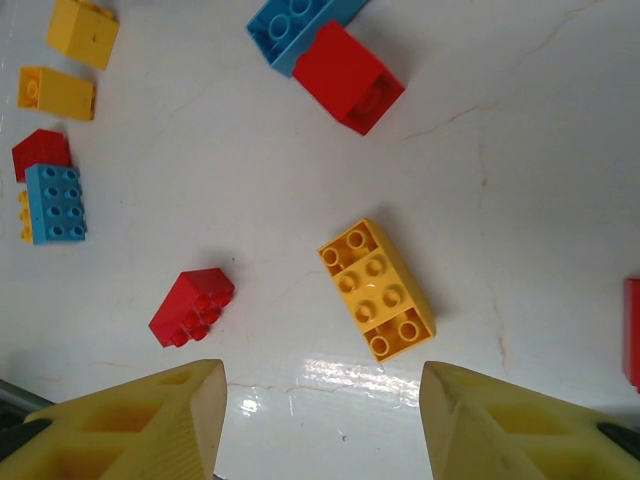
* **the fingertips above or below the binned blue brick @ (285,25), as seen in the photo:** below
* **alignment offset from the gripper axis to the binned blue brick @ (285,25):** left by 2.1 cm and up by 8.1 cm
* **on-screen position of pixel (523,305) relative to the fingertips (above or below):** above
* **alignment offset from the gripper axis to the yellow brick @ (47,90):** left by 20.5 cm and up by 4.2 cm
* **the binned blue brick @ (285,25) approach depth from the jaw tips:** 17.0 cm
